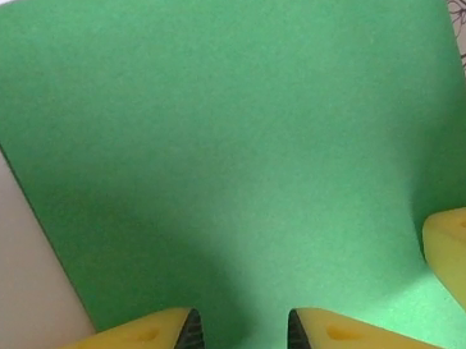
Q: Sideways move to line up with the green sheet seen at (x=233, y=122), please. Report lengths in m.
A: From here, 0.002 metres left.
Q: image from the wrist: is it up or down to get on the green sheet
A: Shift up.
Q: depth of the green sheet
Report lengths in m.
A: Looks like 0.093 metres.
